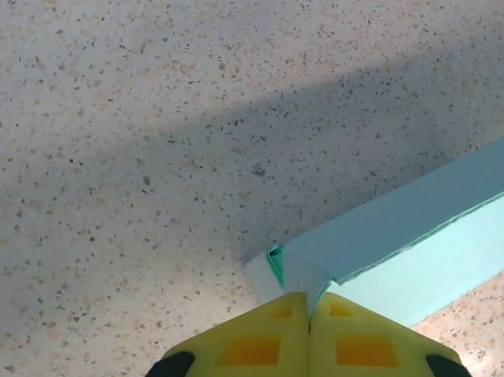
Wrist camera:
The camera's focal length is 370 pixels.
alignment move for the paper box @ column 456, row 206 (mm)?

right by 45 / up by 13

